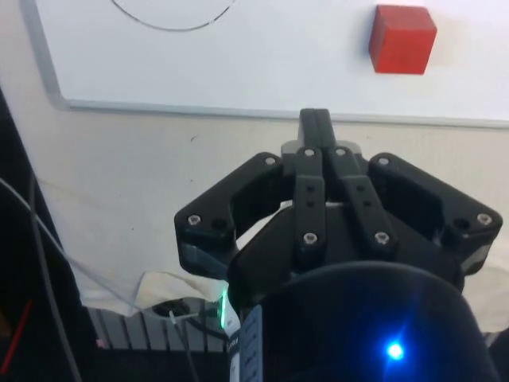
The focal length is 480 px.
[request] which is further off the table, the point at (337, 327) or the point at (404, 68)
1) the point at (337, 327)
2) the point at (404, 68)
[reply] 1
